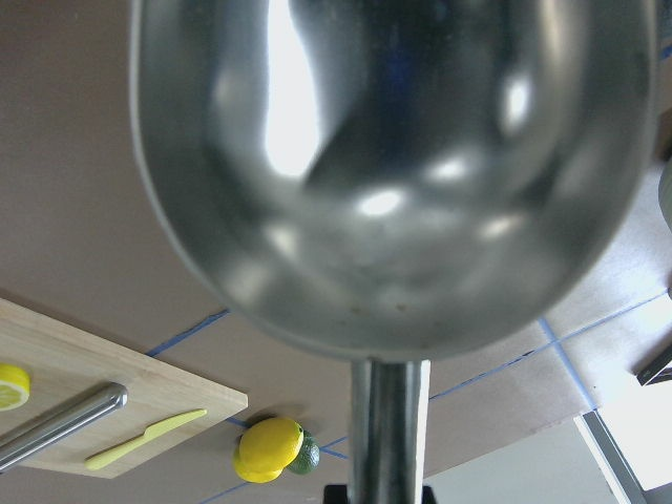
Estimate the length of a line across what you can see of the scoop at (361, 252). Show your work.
Real size ~ 11.5 cm
Edge pixels: (180, 252), (599, 252)
Apparent size = 599 - 180 = 419 px
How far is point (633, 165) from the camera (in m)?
0.133
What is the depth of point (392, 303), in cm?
11.3
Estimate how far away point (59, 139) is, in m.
0.290
